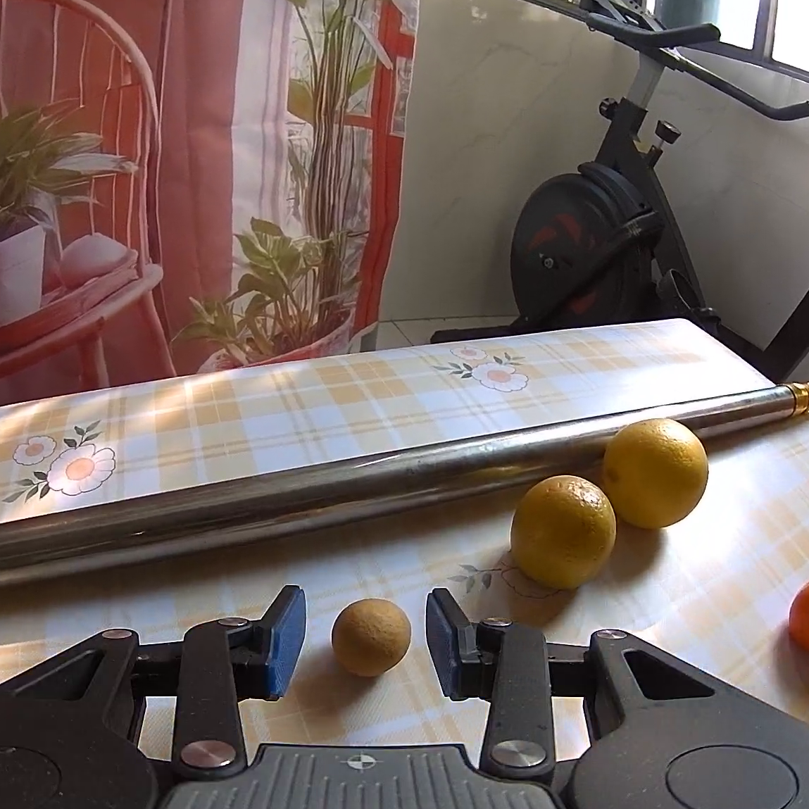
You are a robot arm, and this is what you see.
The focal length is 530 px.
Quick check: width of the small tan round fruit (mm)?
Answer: 28 mm wide.
